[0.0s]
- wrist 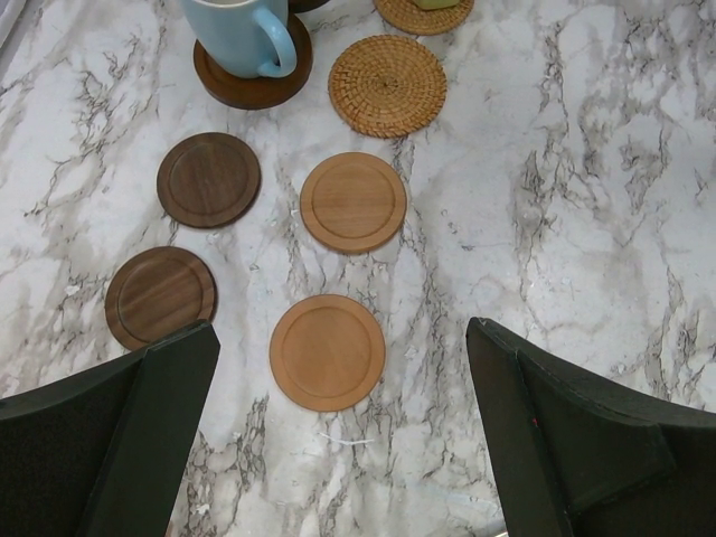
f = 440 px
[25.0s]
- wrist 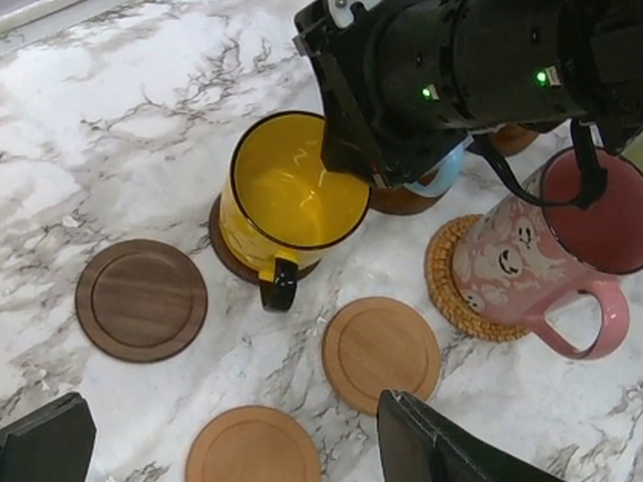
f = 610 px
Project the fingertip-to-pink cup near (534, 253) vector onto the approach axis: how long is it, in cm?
Still 19.2cm.
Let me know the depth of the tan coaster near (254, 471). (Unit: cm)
I'd say 39.9cm.
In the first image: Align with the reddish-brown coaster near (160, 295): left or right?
Left, no doubt.
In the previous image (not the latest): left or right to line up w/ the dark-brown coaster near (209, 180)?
Easy: left.
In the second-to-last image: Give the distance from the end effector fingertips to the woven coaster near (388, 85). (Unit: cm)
It's 31.5cm.
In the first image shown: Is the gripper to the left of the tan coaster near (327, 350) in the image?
No.
